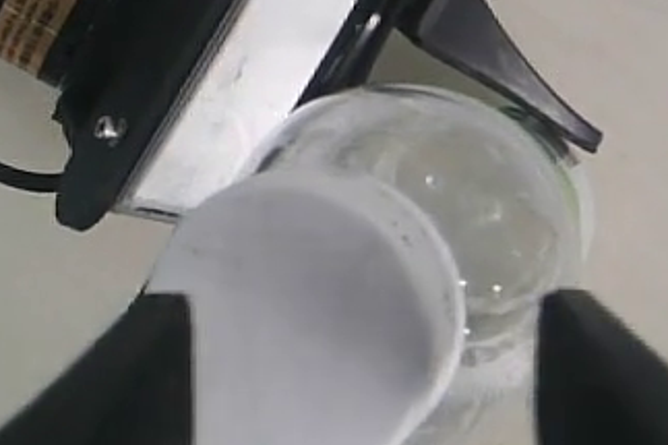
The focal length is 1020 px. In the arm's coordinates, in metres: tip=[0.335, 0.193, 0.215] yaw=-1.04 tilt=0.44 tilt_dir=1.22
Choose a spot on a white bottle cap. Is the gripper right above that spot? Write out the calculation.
White bottle cap: pixel (317, 332)
Where the gripper would land: (376, 365)
Error right in the picture ≈ -0.007 m
Error up in the picture ≈ 0.003 m
Picture right, in the arm's axes = (cos(yaw), sin(yaw)) = (cos(-1.04), sin(-1.04)) = (0.506, -0.862)
Picture up, in the arm's axes = (-sin(yaw), cos(yaw)) = (0.862, 0.506)
Move = error right × picture right + error up × picture up = -0.007 × (0.506, -0.862) + 0.003 × (0.862, 0.506) = (-0.001, 0.008) m
New position = tip + move = (0.335, 0.193) + (-0.001, 0.008) = (0.334, 0.201) m
Length of the move = √((-0.001)² + 0.008²) = 0.008 m
Lined up (within 0.02 m)? 0.008 < 0.02, so yes
